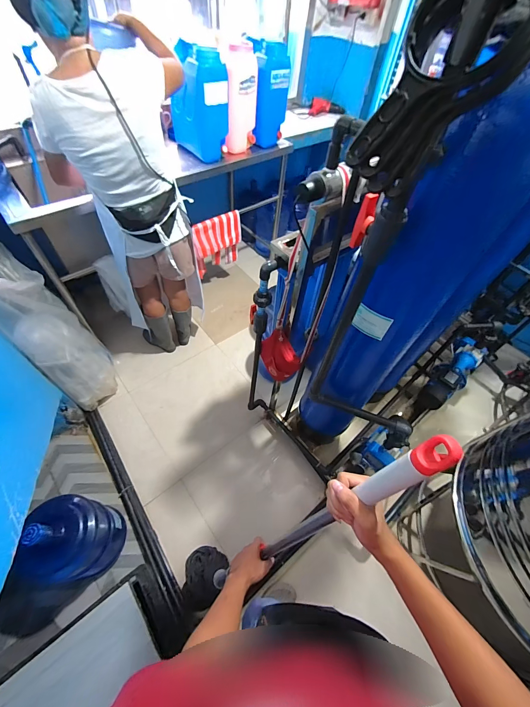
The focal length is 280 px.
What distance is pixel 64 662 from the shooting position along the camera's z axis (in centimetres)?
89.5

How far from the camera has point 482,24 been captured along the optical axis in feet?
1.046

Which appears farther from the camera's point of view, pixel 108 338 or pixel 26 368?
pixel 108 338

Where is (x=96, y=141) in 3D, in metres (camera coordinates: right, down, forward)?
(-0.512, -0.643, 0.863)

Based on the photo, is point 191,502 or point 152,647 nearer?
point 152,647

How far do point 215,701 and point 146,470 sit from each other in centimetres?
124.2

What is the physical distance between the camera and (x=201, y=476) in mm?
1386

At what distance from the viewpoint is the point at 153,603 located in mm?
994

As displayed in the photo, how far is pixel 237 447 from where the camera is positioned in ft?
4.818

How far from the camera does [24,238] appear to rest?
111.6 centimetres

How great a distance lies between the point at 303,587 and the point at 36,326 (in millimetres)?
1461

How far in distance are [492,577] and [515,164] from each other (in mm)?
1147

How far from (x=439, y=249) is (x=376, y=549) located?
0.578 m

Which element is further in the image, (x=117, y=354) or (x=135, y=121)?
(x=117, y=354)

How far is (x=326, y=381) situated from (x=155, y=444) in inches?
37.62

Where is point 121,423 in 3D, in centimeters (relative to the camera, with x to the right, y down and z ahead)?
(-74.7, 36.1, 147.6)

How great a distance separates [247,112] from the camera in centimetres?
142.0

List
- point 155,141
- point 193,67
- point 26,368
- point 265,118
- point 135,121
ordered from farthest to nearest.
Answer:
1. point 265,118
2. point 193,67
3. point 26,368
4. point 155,141
5. point 135,121

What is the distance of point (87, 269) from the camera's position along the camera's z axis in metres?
1.393

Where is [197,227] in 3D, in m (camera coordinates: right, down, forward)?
(-0.384, -0.713, 1.613)

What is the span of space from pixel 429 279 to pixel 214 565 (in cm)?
129.4

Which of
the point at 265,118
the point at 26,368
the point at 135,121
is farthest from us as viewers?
the point at 265,118

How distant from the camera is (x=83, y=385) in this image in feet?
4.421
